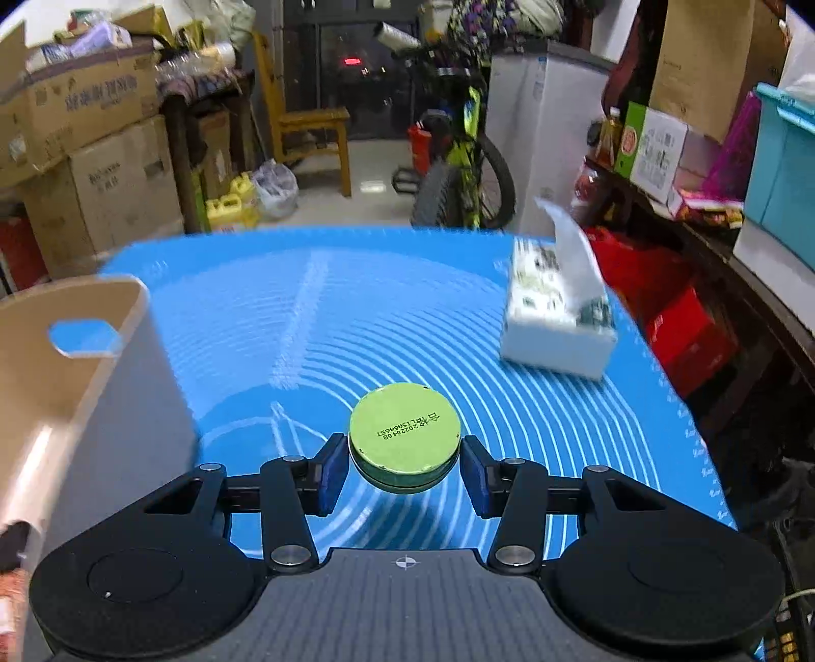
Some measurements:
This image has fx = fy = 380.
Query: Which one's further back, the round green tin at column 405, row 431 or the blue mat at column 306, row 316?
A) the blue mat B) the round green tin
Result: A)
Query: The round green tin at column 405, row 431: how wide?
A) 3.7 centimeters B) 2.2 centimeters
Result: A)
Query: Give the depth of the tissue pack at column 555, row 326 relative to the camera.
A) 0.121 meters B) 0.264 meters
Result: B)
